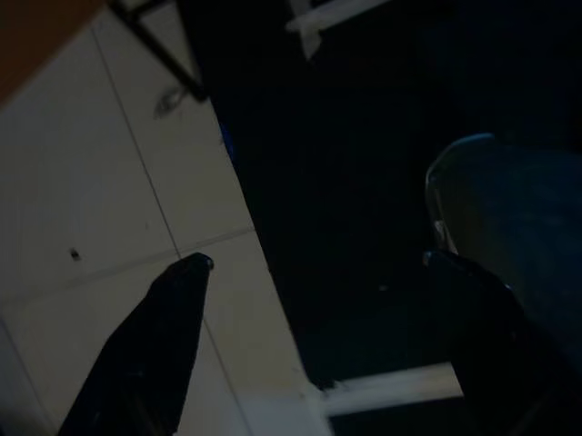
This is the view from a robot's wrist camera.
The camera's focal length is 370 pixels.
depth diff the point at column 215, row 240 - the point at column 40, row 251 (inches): -5.5
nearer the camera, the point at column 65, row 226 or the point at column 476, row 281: point at column 476, row 281
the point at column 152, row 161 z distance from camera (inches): 29.9
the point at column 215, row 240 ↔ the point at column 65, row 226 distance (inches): 15.5
